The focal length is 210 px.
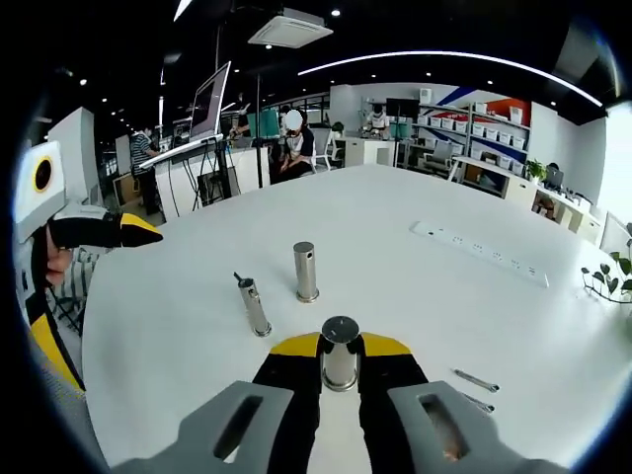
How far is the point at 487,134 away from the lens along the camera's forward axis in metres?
3.209

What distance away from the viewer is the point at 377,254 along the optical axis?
29.7cm

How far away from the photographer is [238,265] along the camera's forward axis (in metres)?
0.269

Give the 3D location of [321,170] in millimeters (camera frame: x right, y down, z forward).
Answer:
(-93, -906, 2548)

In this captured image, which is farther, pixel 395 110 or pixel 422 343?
pixel 395 110

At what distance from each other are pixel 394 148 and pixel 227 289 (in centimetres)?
414.8

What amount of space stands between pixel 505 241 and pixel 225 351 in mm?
518

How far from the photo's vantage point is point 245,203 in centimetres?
47.8

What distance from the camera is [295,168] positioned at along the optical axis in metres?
2.316

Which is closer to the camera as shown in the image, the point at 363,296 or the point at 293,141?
the point at 363,296

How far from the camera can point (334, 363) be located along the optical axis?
0.362ft

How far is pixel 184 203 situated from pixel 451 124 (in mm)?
5391

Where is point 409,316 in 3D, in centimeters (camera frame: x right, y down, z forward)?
(8.4, 7.8, 19.7)

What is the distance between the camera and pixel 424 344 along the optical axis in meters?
0.166

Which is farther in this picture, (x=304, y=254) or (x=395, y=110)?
(x=395, y=110)

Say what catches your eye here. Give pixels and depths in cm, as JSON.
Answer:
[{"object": "held pin", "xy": [341, 368], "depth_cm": 11.4}, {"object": "plain pin", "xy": [306, 272], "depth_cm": 19.9}, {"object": "white tabletop", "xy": [414, 286], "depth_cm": 23.6}, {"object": "fitted pin", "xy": [256, 308], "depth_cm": 15.8}]

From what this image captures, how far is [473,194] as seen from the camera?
644 mm

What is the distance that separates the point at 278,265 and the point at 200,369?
6.65 inches
